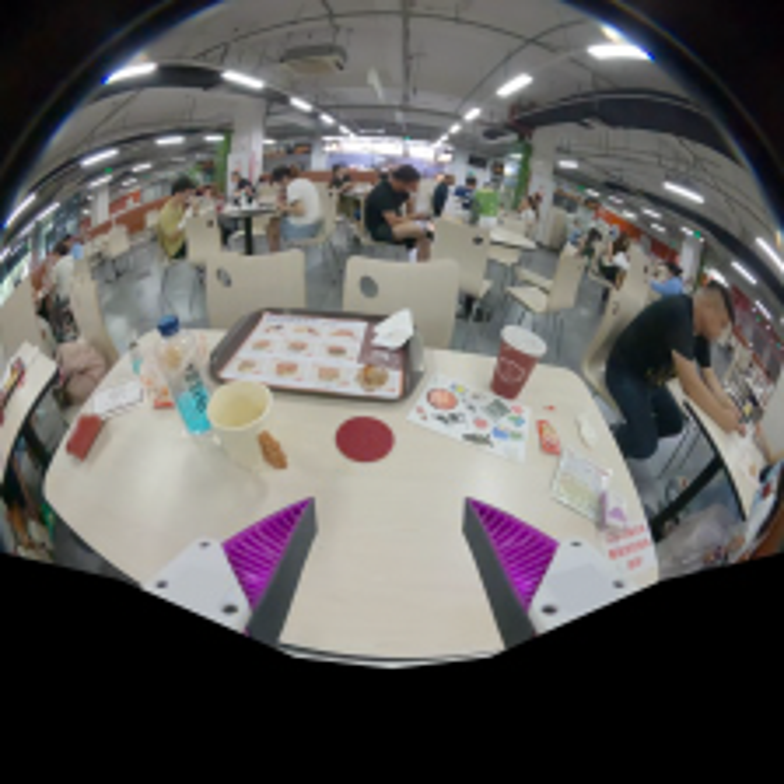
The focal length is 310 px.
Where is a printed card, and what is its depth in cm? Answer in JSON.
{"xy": [467, 414], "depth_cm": 53.5}
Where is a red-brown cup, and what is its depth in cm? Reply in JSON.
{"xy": [519, 358], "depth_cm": 51.0}
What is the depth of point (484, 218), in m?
2.105
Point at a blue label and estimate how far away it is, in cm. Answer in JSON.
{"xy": [190, 383], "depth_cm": 35.8}
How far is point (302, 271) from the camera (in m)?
0.829
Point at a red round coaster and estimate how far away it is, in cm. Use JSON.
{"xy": [365, 439], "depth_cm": 47.0}
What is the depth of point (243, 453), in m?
0.359
